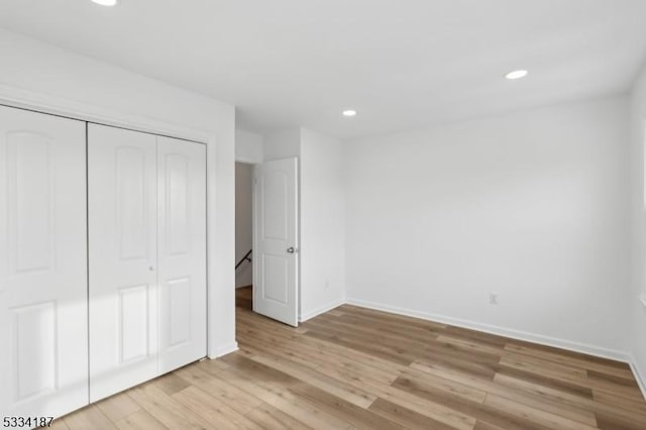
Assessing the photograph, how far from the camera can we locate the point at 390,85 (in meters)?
2.80

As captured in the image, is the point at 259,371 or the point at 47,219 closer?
the point at 47,219

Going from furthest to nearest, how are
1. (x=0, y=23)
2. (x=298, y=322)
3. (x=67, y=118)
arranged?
1. (x=298, y=322)
2. (x=67, y=118)
3. (x=0, y=23)

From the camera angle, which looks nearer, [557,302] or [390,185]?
[557,302]

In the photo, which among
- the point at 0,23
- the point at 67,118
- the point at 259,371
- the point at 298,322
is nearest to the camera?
the point at 0,23

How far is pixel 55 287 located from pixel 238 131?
8.81 ft

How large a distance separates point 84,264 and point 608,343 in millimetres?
4584

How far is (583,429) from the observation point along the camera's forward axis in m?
2.08

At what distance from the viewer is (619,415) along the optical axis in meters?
2.23

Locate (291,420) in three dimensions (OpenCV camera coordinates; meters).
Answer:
(-0.21, 1.38, 2.18)

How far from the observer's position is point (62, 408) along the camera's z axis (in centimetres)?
219

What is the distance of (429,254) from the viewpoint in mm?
4188

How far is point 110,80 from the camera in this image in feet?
7.82

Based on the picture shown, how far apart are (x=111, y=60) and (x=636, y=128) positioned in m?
4.20

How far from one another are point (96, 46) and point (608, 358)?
196 inches

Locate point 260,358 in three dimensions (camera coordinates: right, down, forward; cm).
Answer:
(-59, 138, 310)

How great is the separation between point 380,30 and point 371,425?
2497mm

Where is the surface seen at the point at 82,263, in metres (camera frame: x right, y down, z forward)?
(-1.69, 0.34, 2.28)

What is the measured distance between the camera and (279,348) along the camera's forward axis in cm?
334

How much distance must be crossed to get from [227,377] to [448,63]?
3.06 metres

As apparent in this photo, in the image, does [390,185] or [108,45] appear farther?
[390,185]

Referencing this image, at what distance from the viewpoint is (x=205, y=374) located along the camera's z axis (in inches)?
109

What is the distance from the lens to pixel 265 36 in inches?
79.4
